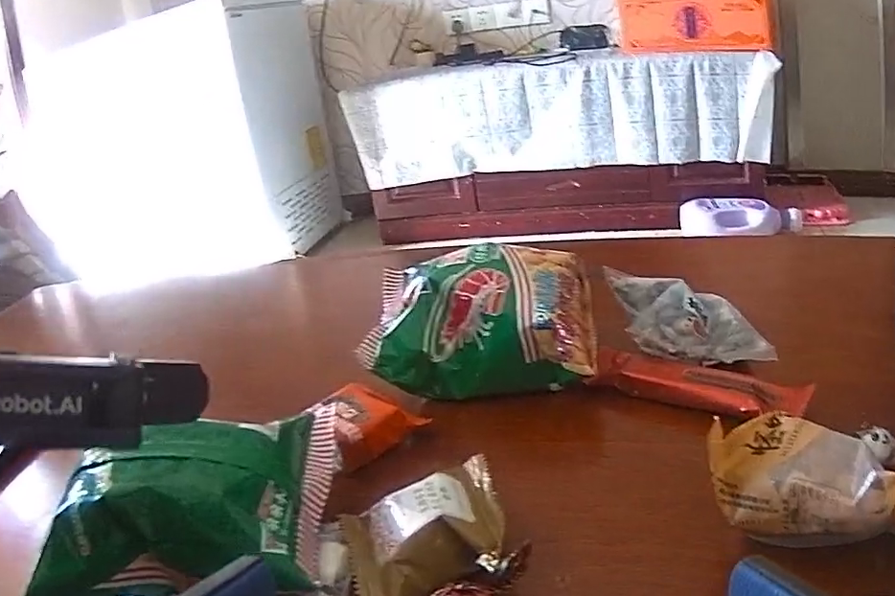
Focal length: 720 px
Q1. Does the green chip bag seen at [472, 321] have a width larger than 4 centimeters? (Y/N)
A1. Y

Q2. The length of the green chip bag seen at [472, 321] is what?
A2. around 12.1 centimeters

Q3. Guess how far the green chip bag seen at [472, 321] is from the lens.
A3. around 36.7 centimeters

